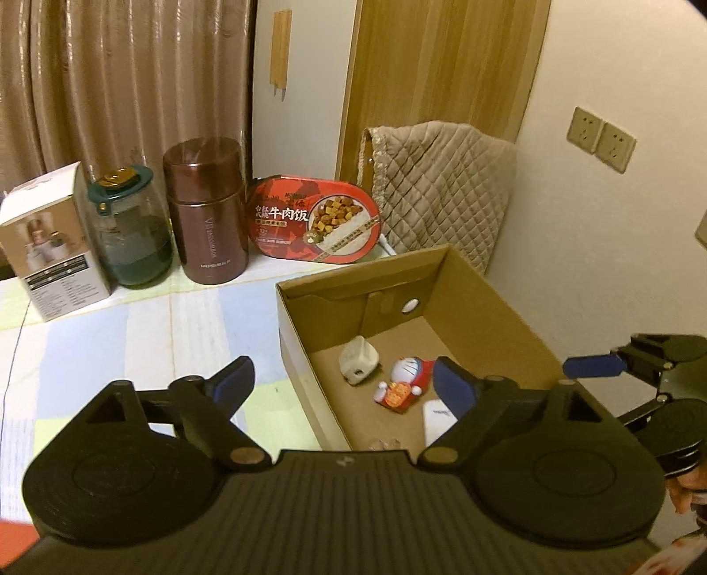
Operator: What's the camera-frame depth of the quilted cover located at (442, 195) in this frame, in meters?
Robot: 0.639 meters.
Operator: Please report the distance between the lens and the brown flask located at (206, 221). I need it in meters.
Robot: 0.400 meters.
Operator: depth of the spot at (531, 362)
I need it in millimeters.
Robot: 294 millimeters.
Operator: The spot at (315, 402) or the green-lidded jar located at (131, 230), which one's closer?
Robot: The spot at (315, 402).
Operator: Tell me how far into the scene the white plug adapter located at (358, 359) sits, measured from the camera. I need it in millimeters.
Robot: 349 millimeters.
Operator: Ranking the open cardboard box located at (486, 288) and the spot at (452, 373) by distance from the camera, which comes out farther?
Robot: The open cardboard box located at (486, 288).
